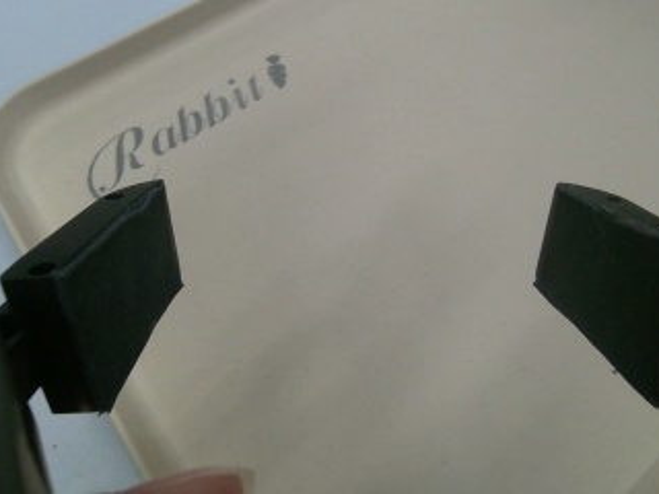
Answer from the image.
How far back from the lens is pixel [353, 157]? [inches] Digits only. 7.5
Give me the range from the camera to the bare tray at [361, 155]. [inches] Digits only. 7.6
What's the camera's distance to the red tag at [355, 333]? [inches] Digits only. not in frame
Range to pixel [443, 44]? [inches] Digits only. 8.5
